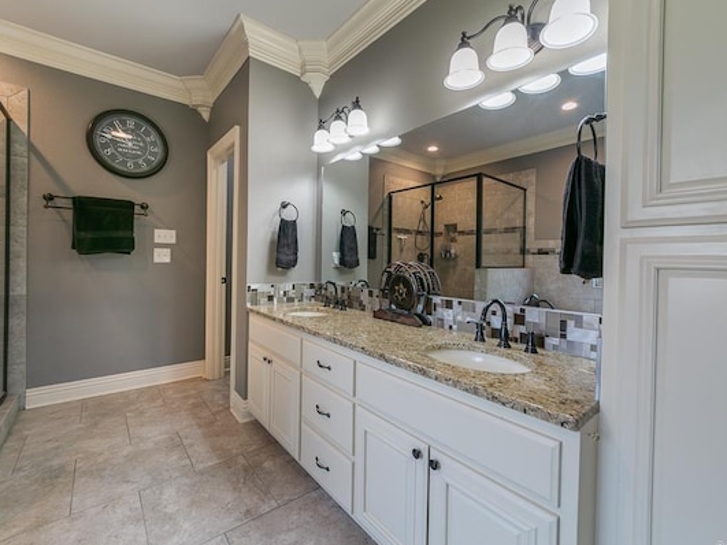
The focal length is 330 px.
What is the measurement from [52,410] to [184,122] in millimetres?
2595

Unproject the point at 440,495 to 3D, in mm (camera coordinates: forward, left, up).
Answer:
(1046, -237, -688)

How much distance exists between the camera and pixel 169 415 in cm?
248

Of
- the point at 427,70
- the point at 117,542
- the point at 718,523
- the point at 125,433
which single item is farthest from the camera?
the point at 125,433

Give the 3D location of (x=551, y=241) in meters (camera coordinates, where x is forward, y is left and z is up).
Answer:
(1.32, -0.74, 0.12)

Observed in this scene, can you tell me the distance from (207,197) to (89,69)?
1287 mm

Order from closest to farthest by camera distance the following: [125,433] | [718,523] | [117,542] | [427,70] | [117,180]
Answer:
[718,523] → [117,542] → [427,70] → [125,433] → [117,180]

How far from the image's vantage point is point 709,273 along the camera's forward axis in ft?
2.26

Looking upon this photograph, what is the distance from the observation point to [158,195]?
299 cm

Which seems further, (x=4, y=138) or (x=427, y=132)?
(x=4, y=138)

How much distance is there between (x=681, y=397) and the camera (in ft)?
2.37

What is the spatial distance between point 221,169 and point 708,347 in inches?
131

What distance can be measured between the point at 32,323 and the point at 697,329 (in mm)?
3738

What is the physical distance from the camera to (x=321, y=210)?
259 cm

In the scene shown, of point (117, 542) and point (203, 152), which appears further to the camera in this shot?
point (203, 152)

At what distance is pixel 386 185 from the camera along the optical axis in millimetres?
2100

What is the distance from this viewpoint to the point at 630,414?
0.78 metres

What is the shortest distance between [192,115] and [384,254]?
2.46 m

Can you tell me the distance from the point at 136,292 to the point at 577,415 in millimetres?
3315

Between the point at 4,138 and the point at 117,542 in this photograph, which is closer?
the point at 117,542

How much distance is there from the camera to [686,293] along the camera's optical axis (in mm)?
718

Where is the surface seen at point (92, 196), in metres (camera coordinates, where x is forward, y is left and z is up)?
(2.70, 2.22, 0.62)

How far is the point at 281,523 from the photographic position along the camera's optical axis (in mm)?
1489
